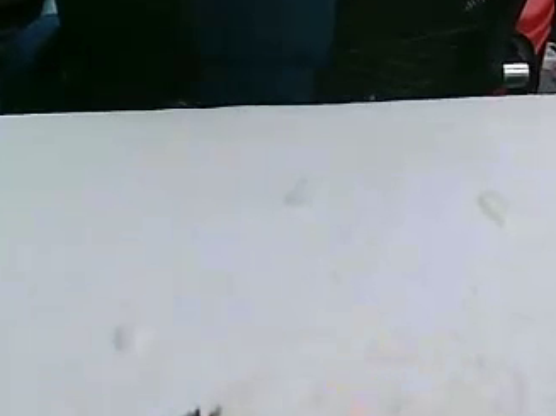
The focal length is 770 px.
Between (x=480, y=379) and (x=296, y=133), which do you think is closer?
(x=480, y=379)

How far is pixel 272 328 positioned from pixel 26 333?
0.113 m

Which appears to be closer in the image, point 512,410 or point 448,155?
point 512,410

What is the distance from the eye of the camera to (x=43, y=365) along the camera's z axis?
329 mm

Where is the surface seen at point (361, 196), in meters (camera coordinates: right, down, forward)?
(0.044, -0.006, 0.405)

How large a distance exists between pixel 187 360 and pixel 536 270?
0.167 m

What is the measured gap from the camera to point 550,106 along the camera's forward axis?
0.461m

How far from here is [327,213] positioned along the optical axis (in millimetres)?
396

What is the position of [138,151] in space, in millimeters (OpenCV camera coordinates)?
(-81, -32, 449)

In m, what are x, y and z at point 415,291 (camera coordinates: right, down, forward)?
(0.063, 0.038, 0.352)

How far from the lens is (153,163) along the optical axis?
0.439 m

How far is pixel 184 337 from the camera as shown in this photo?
338mm

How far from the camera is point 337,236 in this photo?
381 millimetres

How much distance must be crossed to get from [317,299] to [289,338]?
26mm

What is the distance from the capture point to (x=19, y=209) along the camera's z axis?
0.412 m

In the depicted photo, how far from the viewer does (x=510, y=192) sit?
40.3 cm

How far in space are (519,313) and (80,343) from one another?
19.6 centimetres

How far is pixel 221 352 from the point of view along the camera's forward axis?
33.0cm

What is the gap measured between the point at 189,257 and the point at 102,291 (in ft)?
0.149

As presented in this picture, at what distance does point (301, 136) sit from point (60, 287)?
6.56 inches
